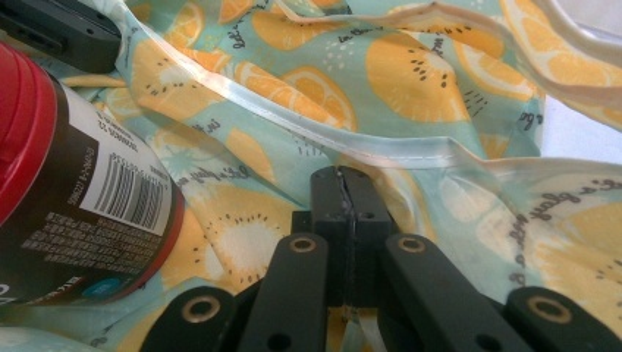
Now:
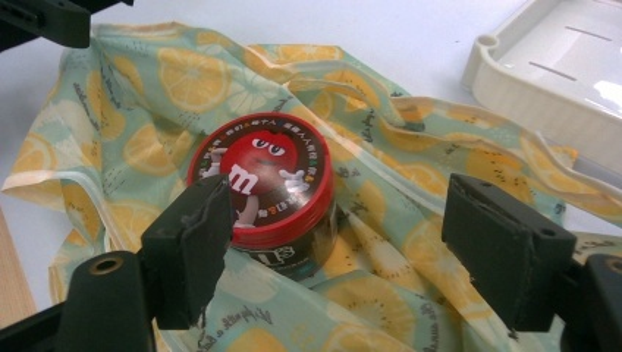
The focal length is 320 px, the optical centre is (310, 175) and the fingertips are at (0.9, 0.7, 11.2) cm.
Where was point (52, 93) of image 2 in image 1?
out of view
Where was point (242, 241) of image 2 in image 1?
out of view
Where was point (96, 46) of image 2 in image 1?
out of view
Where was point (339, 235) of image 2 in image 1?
[187, 214]
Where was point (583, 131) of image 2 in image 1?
out of view
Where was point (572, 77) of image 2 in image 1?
out of view
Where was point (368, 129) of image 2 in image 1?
[237, 27]
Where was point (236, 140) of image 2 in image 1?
out of view
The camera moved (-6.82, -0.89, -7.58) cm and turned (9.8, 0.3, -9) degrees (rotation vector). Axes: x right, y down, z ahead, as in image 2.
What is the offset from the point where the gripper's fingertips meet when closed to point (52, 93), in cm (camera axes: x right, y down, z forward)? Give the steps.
Same point in image 1: out of view, so can't triangulate
Depth by eye ≈ 17.9 cm
Right of the camera ≈ -14.6 cm
Down from the camera ≈ -4.7 cm
Offset = (right, down, depth) − fingertips = (-14.6, -4.7, 17.9) − (0.9, 0.7, 11.2) = (-15.5, -5.4, 6.7) cm
Between the fingers? no
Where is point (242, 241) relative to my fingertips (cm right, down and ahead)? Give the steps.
Same point in image 1: out of view, so can't triangulate
Depth by eye ≈ 12.9 cm
Right of the camera = (x − centre x) × depth ÷ focal length = (242 − 310) × 12.9 ÷ 320 = -2.7 cm
Down from the camera = (y − centre y) × depth ÷ focal length = (241 − 175) × 12.9 ÷ 320 = 2.7 cm
Offset = (right, down, depth) − fingertips = (-2.7, 2.7, 12.9) − (0.9, 0.7, 11.2) = (-3.6, 2.0, 1.7) cm
Between the fingers? no
